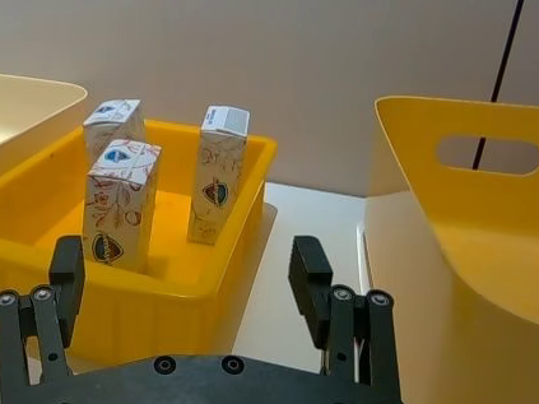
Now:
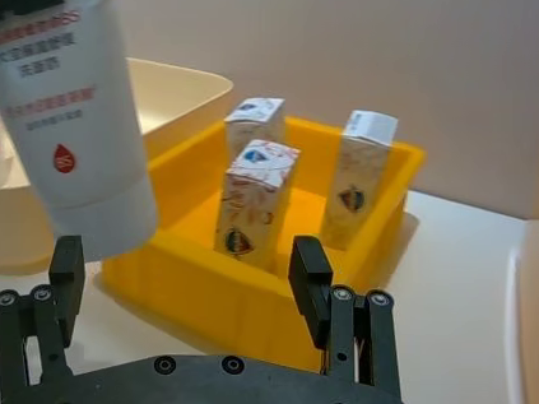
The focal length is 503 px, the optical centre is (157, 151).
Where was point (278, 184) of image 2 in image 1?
[143, 181]
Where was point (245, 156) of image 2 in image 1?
[106, 156]
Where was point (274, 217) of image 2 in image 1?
[142, 217]
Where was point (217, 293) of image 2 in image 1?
[89, 306]
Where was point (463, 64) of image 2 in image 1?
[300, 59]
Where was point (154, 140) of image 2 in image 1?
[7, 152]
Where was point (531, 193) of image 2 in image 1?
[365, 172]
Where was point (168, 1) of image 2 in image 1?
[13, 7]
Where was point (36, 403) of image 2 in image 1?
on the gripper
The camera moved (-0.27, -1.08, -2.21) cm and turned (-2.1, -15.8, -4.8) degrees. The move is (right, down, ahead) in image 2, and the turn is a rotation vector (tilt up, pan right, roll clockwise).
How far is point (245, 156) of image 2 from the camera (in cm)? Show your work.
Match in image 1: (106, 156)
Lens distortion: small
Without the rotation = (106, 156) rotated by (2.1, 15.8, 4.8) degrees = (246, 139)
Shift in y = 139 - 156 = -17 px
Pixels from centre = 139 - 151 = -12 px
Depth = (focal length × move down - pixels from centre × move ahead) / shift = (503 × (-1.08) - (-12) × (-2.21)) / (-17) = (-543.24 - 26.52) / (-17) = -569.76 / (-17) = 33.5 cm
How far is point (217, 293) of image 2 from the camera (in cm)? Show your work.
Match in image 1: (89, 306)
Lens distortion: small
Without the rotation = (89, 306) rotated by (2.1, 15.8, 4.8) degrees = (217, 285)
Shift in y = 285 - 293 = -8 px, too small to triangulate
Depth by eye ≈ 29.7 cm
